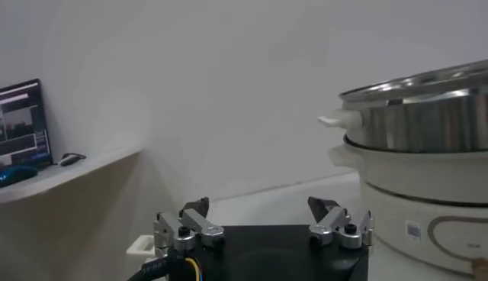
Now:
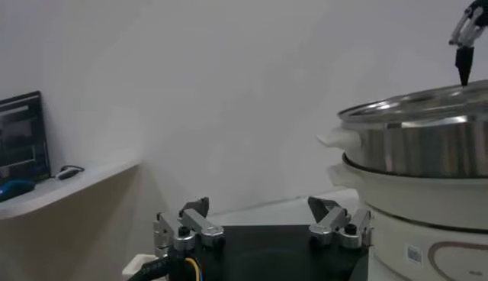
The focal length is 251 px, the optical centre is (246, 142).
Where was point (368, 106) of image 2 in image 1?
[370, 88]
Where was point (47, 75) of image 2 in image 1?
[46, 62]
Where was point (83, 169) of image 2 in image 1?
[85, 157]
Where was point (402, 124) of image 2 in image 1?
[404, 100]
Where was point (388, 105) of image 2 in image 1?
[390, 87]
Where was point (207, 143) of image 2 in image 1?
[208, 129]
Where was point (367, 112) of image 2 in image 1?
[369, 92]
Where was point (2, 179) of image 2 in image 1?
[4, 167]
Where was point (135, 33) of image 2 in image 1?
[133, 18]
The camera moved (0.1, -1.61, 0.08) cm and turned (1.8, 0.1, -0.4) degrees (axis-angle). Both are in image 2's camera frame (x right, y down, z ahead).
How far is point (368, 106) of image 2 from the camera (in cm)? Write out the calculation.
Match in image 1: (370, 88)
Lens distortion: small
With the camera's turn undone = (370, 88) rotated by (-1.8, -0.1, 0.4) degrees = (369, 97)
Shift in y = 97 - 106 = -9 px, too small to triangulate
Depth ≈ 45.7 cm
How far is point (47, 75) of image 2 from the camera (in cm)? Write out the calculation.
Match in image 1: (46, 62)
Lens distortion: small
With the camera's turn undone = (46, 62) rotated by (-1.8, -0.1, 0.4) degrees = (48, 69)
Shift in y = 69 - 75 = -6 px, too small to triangulate
Depth ≈ 68.1 cm
